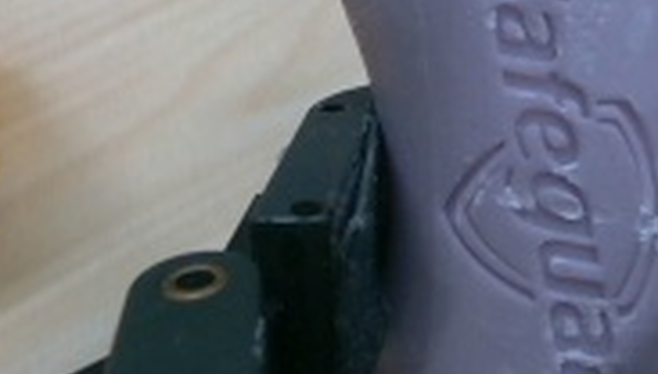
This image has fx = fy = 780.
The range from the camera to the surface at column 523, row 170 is 0.078 m.
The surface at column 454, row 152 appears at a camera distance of 0.080 m.
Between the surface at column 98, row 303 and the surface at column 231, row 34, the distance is 0.093 m.
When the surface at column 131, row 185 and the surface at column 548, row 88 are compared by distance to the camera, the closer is the surface at column 548, row 88.
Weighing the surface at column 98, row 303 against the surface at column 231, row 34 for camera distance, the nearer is the surface at column 98, row 303.
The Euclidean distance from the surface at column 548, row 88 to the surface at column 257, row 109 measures 0.166 m.
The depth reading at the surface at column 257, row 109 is 0.236 m.
